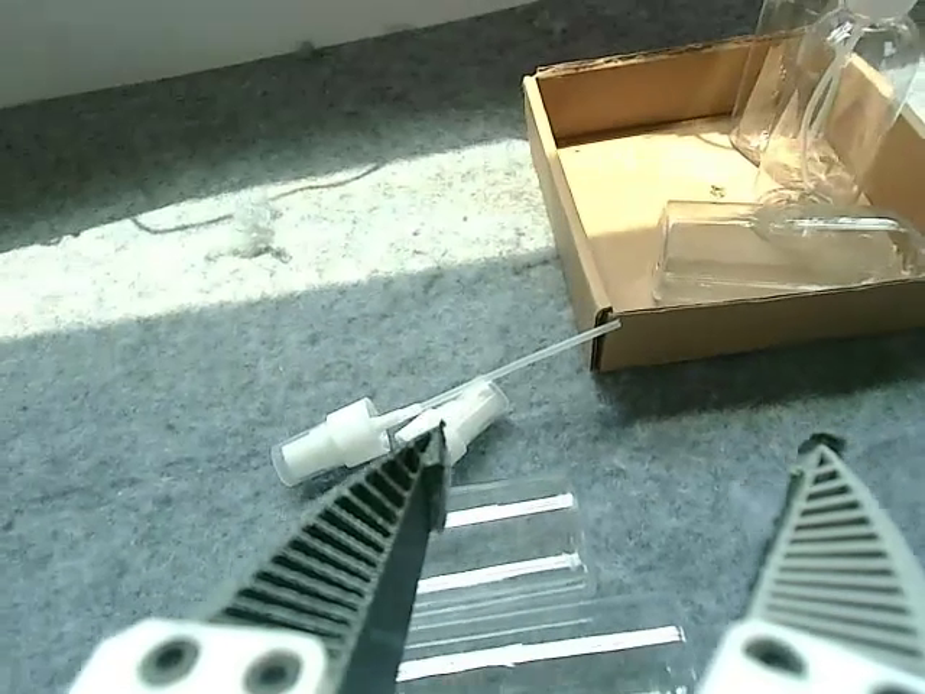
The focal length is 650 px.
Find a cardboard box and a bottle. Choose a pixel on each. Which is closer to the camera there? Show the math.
Cardboard box: at (627, 130), depth ≈ 34.4 cm
Bottle: at (856, 58), depth ≈ 24.4 cm
Depths: 24.4 < 34.4
Answer: bottle
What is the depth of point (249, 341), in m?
0.292
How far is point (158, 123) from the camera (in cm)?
39.5
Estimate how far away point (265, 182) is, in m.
0.353
